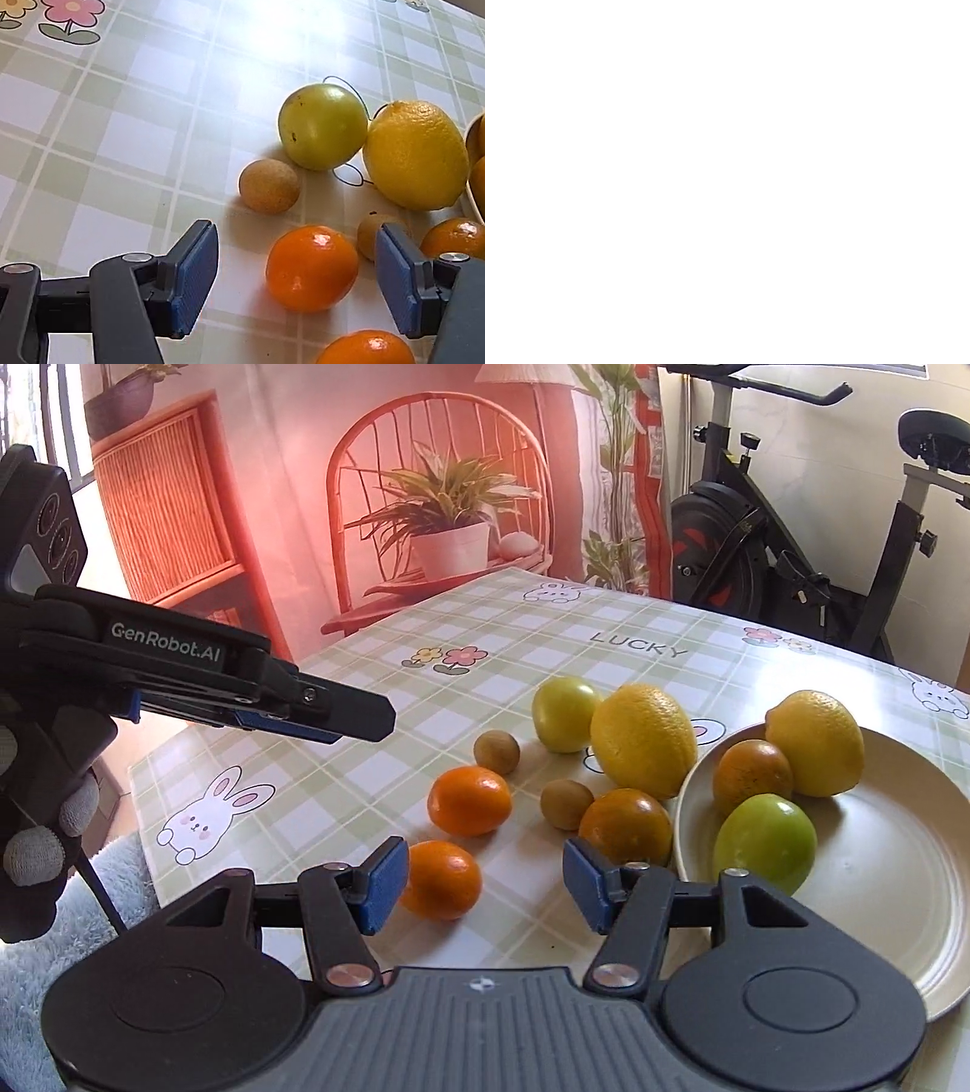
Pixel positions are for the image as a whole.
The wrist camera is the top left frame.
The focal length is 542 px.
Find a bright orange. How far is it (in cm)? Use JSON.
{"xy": [312, 269], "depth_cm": 21.4}
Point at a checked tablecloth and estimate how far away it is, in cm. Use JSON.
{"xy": [18, 124], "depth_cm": 23.8}
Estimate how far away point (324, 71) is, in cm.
36.9
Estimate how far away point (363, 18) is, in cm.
44.9
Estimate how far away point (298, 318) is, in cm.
22.7
